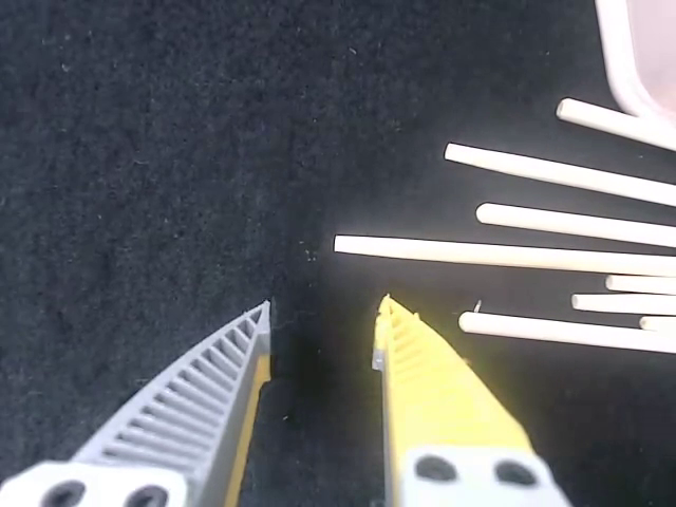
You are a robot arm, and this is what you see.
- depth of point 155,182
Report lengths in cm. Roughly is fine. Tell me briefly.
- Point 155,182 is at a depth of 14cm.
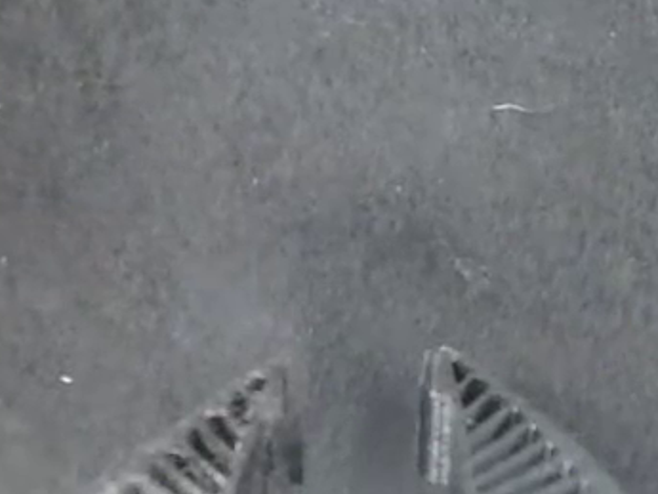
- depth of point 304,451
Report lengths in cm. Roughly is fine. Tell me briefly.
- Point 304,451 is at a depth of 14cm.
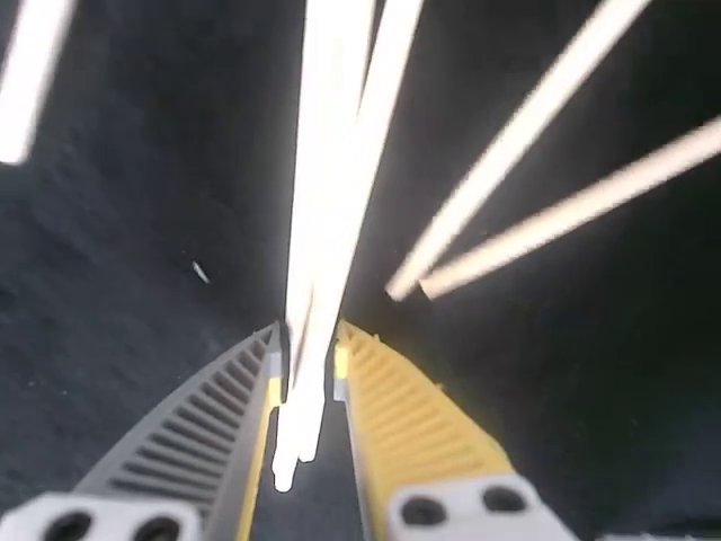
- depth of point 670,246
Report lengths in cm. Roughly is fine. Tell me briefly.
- Point 670,246 is at a depth of 12cm.
